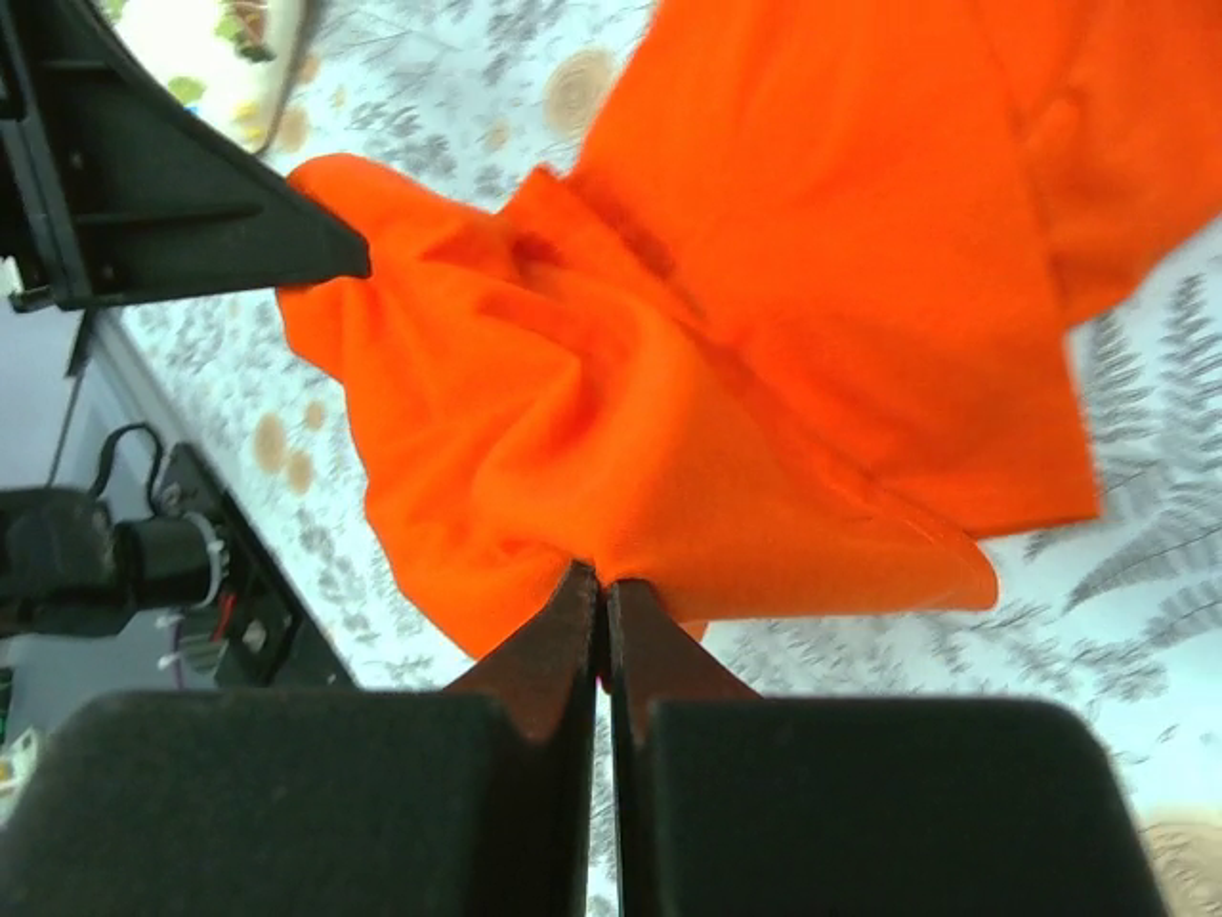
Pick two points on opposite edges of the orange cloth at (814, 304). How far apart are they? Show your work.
Real size ≈ 25.7 cm
Opposite edges: (301, 353), (1141, 273)
Size in the image = √((1141 − 301)² + (353 − 273)²) = 844 px
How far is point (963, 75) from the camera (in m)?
0.232
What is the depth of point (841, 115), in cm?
25.2
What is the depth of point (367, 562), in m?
0.431
